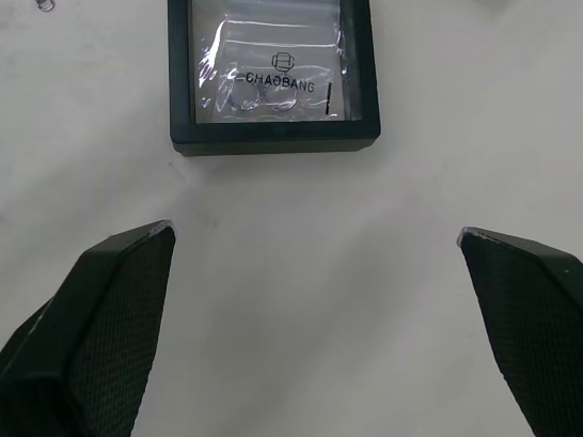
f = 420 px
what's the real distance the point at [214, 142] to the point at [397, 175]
7.0 centimeters
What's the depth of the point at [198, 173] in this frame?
14.7 centimeters
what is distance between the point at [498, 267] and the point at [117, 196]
11.8 centimeters
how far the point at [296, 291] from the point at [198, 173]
5.4 centimeters
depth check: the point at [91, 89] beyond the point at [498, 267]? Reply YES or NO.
YES
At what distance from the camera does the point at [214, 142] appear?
13.4 centimeters
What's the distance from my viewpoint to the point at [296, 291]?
14.9 centimeters
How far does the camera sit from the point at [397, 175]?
15.8 centimeters
